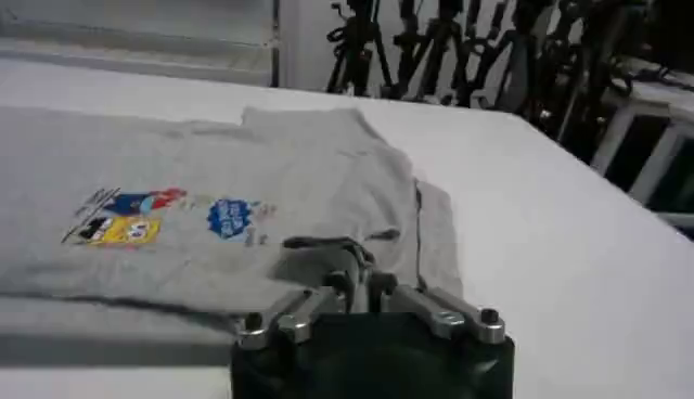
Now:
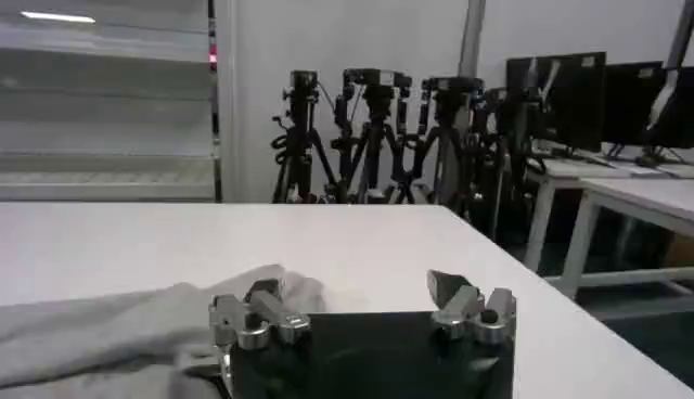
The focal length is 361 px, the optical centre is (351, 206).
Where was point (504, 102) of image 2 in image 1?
[600, 6]
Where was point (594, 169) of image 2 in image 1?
[689, 97]
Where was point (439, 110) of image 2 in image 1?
[520, 8]
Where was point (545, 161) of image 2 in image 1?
[633, 81]
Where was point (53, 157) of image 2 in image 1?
[111, 33]
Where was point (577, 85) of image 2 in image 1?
out of view
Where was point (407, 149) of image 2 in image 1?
[472, 54]
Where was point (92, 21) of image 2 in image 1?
out of view
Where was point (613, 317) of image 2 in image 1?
hidden
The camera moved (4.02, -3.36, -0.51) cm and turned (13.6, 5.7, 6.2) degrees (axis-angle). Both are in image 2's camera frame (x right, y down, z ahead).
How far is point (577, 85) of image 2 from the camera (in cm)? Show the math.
Same point in image 1: out of view, so can't triangulate
Depth by eye ≈ 134.7 cm
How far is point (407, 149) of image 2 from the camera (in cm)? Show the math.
Same point in image 1: (472, 54)
Lens distortion: small
Corrected for the turn = (472, 54) rotated by (-13.6, -5.7, -6.2) degrees = (415, 141)
Parallax in x = 415 - 407 = 8 px, too small to triangulate
Depth by eye ≈ 148.9 cm
